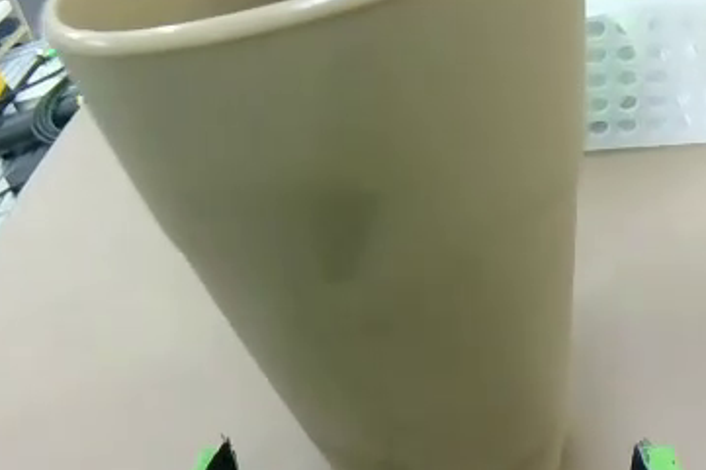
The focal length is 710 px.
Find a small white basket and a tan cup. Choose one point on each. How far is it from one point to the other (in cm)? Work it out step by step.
Small white basket: pixel (669, 65), depth ~ 25.5 cm
Tan cup: pixel (327, 63), depth ~ 7.5 cm
Difference in the image plane ~ 11.4 cm
Depth difference = 25.5 - 7.5 = 18.0 cm
Distance = sqrt(difference in the image plane**2 + depth difference**2) = sqrt(11.4**2 + 18.0**2) = 21.3 cm
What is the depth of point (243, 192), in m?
0.089
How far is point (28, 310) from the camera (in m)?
0.290
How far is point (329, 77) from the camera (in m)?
0.077
